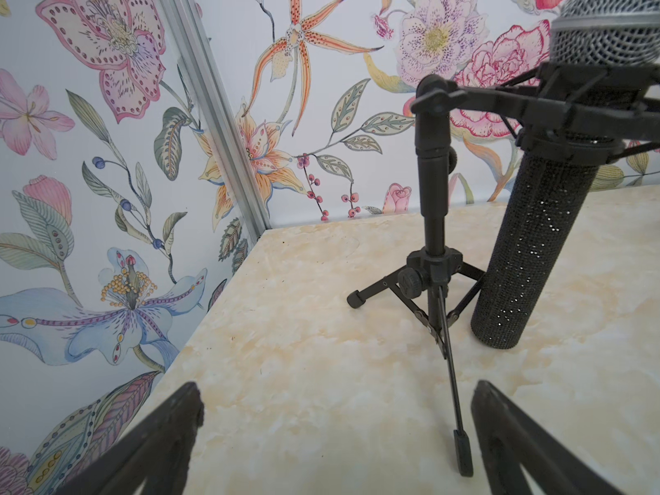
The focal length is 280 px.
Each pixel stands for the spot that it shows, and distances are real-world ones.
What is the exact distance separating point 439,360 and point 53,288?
1.170 feet

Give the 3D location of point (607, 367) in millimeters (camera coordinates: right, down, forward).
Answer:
(207, 84, 202)

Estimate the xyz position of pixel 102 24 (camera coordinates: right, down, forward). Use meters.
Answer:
(-0.257, -0.238, 0.317)

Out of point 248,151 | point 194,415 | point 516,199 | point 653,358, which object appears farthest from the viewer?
point 248,151

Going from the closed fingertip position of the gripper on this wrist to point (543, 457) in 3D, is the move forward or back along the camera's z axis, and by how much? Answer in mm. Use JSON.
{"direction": "back", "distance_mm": 32}

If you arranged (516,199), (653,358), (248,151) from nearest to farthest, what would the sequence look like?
(516,199), (653,358), (248,151)

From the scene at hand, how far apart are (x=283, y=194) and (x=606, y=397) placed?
1.620 ft

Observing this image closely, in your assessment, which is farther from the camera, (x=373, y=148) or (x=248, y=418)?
(x=373, y=148)

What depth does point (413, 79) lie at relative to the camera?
1.312 ft

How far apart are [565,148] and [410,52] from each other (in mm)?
326

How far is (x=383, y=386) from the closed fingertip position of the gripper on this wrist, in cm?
15.1

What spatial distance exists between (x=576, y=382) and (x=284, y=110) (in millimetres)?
478

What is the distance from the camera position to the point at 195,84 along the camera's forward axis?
43.9 centimetres

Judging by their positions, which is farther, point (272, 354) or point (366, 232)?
point (366, 232)

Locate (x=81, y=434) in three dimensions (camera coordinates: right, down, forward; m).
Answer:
(-0.241, 0.169, 0.280)

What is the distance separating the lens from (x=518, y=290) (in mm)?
198

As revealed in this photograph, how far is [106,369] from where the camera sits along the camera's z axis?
30.6cm

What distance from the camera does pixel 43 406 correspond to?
25.8cm

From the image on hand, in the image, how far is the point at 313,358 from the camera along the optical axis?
0.884 ft

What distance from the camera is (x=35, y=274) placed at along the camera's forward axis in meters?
0.256

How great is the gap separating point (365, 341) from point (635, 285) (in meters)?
0.258

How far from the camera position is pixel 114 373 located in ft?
1.027

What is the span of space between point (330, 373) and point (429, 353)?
8.9 cm

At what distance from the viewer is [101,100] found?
1.029 ft

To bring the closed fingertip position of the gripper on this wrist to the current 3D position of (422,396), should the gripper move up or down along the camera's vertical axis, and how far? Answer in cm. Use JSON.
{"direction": "down", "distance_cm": 6.0}

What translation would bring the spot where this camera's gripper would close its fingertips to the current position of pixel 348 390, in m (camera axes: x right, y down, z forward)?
(0.013, 0.063, 0.138)

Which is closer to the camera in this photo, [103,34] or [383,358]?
[383,358]
